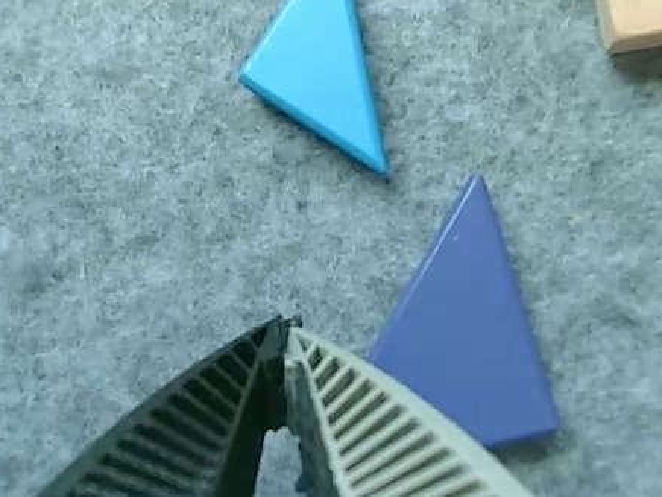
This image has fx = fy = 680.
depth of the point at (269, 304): 0.137 meters
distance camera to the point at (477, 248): 0.121 meters
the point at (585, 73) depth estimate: 0.127 meters
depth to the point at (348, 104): 0.126 meters
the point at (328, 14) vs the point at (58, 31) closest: the point at (328, 14)
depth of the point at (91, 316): 0.144 meters
